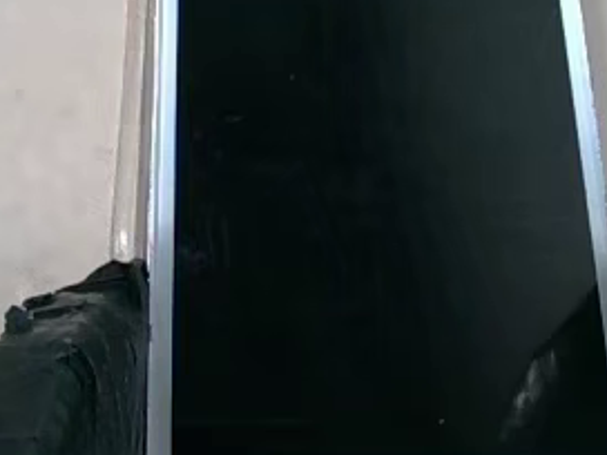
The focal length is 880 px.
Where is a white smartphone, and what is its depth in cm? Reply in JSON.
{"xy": [382, 404], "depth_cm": 9.7}
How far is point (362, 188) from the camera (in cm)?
10.4
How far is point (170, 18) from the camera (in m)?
0.109
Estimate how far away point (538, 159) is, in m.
0.107
